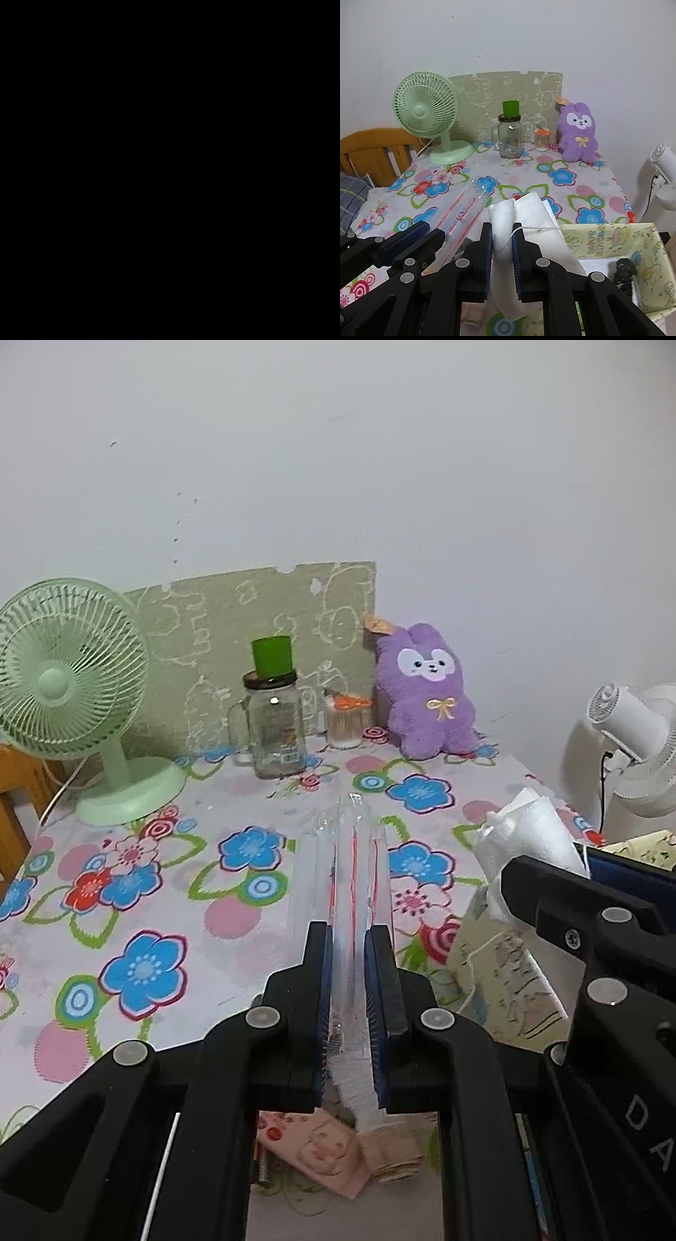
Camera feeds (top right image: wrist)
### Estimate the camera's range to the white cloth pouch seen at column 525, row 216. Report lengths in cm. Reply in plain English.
It's 12.9 cm away.

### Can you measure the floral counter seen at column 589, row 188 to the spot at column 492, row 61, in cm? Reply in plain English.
Approximately 53.0 cm.

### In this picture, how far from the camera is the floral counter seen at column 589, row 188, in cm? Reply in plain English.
44.5 cm.

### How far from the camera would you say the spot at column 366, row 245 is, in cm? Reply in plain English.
I'd estimate 8.6 cm.

